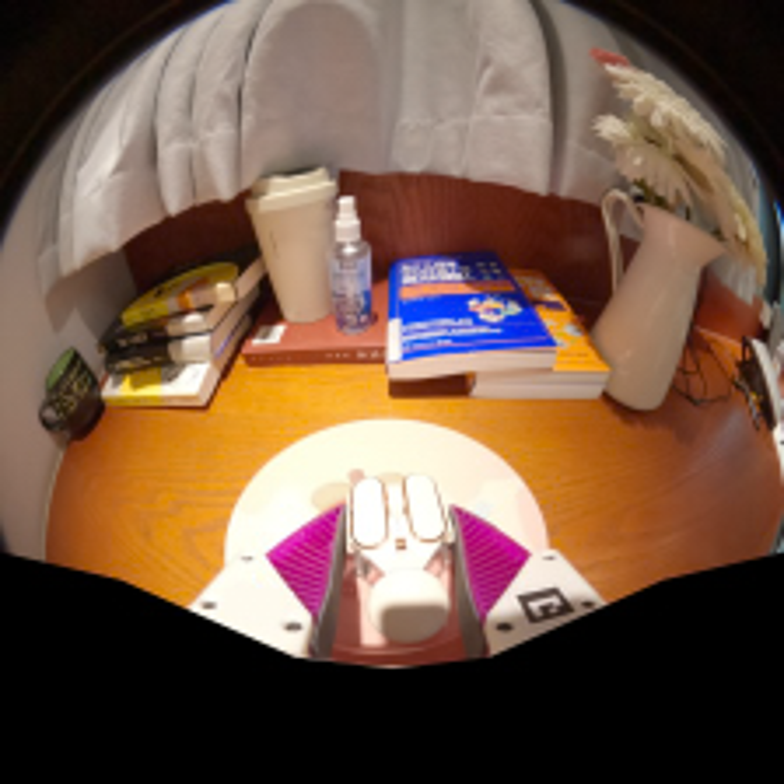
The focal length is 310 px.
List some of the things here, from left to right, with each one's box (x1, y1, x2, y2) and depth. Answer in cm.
1. yellow book: [119, 245, 266, 329], 27.1 cm
2. round white placemat: [224, 420, 550, 564], 22.4 cm
3. red book: [242, 280, 388, 368], 30.6 cm
4. white travel cup: [245, 168, 336, 322], 22.6 cm
5. clear spray bottle: [329, 196, 371, 332], 25.0 cm
6. blue book: [388, 252, 556, 378], 27.7 cm
7. orange book: [472, 270, 609, 399], 25.1 cm

